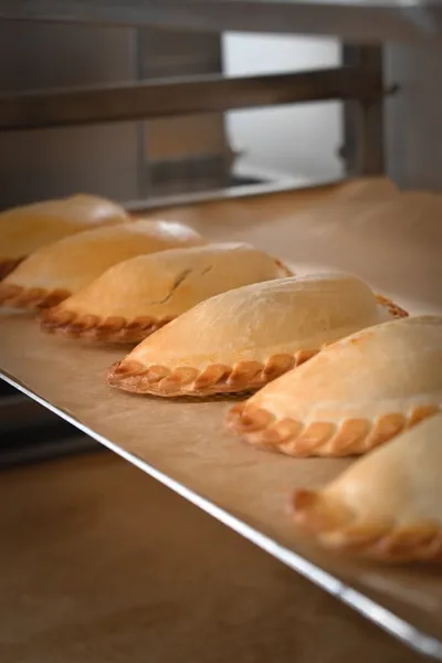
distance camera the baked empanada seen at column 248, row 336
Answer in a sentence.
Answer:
In camera coordinates, the baked empanada seen at column 248, row 336 has a depth of 0.93m.
